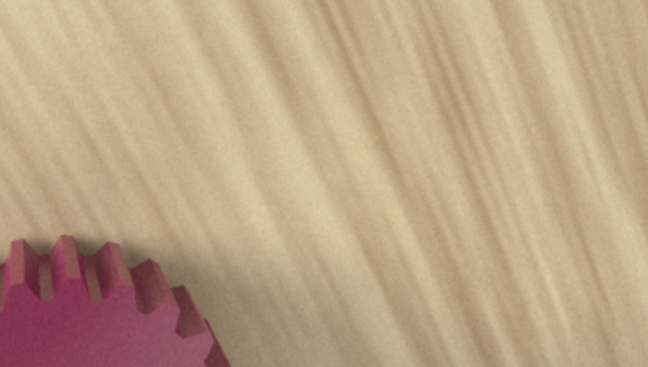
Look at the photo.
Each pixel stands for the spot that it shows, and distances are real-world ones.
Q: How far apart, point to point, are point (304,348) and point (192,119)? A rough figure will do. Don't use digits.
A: Forty-three millimetres.
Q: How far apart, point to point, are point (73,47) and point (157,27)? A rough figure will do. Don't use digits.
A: Twelve millimetres.
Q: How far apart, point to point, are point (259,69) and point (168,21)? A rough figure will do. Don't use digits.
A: Sixteen millimetres.
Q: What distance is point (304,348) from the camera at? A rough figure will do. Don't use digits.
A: One hundred fifty-four millimetres.
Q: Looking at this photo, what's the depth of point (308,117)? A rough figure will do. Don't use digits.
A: One hundred forty-four millimetres.
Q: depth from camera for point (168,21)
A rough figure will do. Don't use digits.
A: One hundred thirty-four millimetres.
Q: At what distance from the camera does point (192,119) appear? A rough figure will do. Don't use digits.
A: One hundred thirty-nine millimetres.
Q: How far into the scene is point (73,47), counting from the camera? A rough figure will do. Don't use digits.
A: One hundred thirty-one millimetres.
